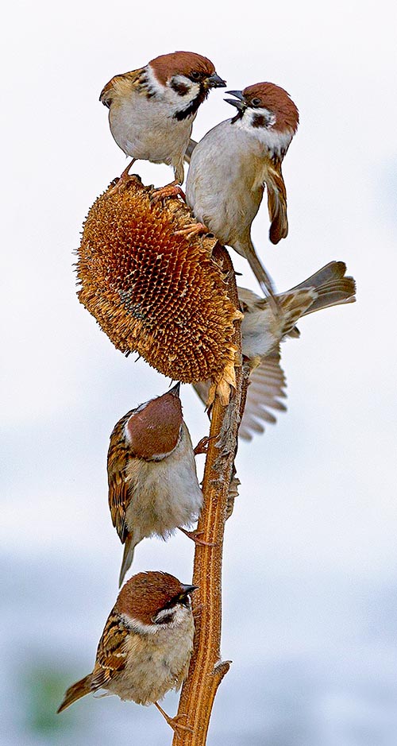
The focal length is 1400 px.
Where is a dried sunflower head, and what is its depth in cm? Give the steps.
Position in the image: (156, 285)
Edges: (101, 196), (226, 387)
Size in pixels = sqrt((226 - 101)**2 + (387 - 196)**2) = 228 px
Real size ~ 12.0 cm
Depth = focal length * real size / size in pixels = 1400 * 12.0 / 228 = 73.7 cm
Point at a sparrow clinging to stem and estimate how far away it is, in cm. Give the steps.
Position in the image: (244, 170)
Edges: (259, 83), (265, 294)
Size in pixels = sqrt((265 - 259)**2 + (294 - 83)**2) = 211 px
Real size ~ 11.6 cm
Depth = focal length * real size / size in pixels = 1400 * 11.6 / 211 = 77.0 cm
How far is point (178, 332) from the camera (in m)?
0.723
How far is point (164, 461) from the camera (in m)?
0.871
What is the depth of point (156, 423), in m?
0.836
